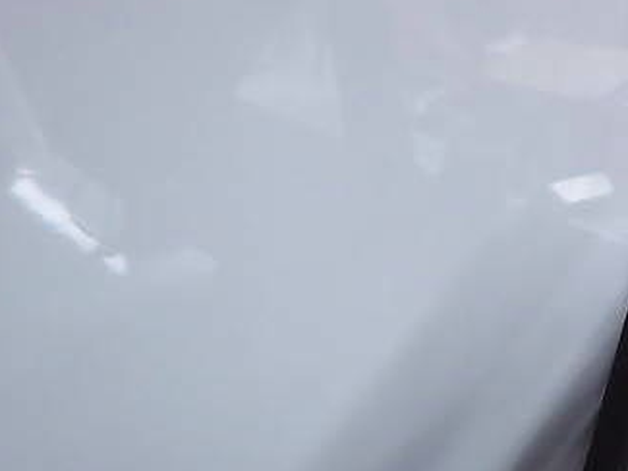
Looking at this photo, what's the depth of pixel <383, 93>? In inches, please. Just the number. 15.5
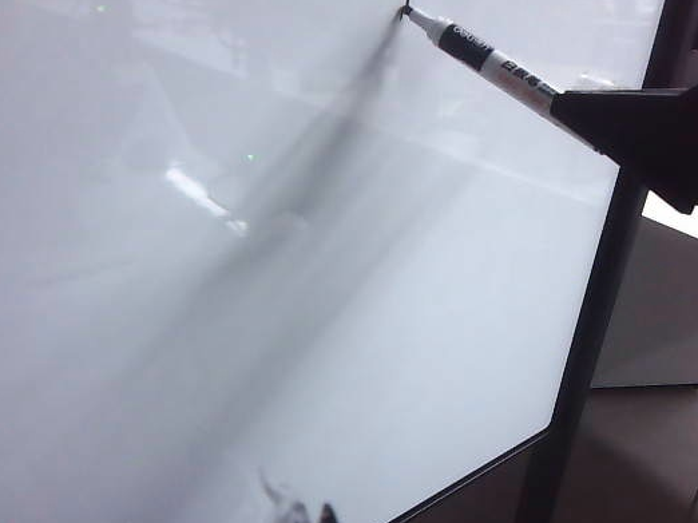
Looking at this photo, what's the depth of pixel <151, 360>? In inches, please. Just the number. 13.3
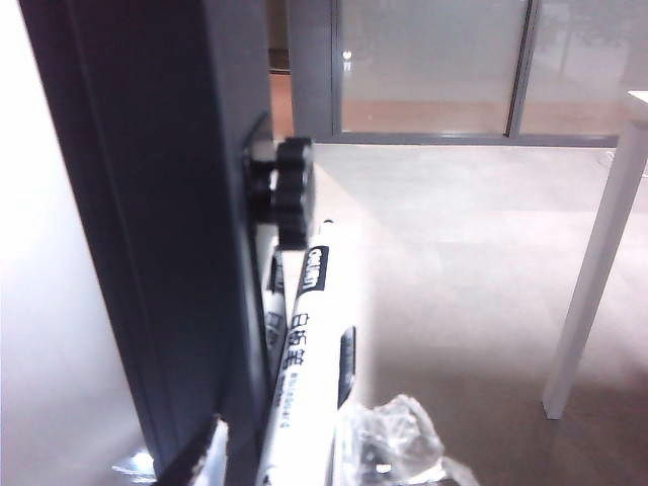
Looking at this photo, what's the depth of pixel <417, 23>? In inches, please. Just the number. 97.1
